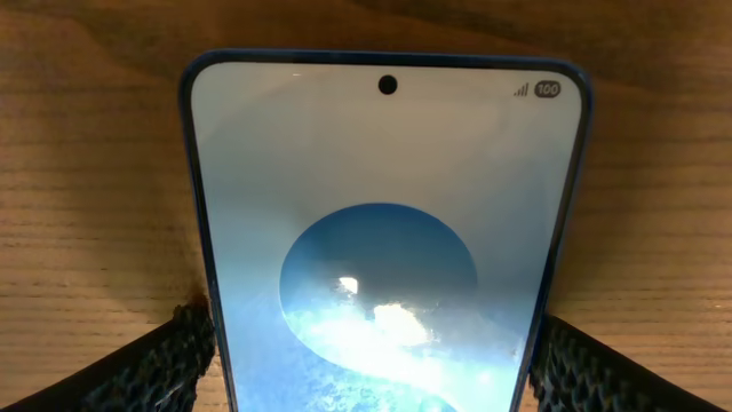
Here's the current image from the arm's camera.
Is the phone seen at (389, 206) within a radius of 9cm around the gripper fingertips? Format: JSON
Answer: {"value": true}
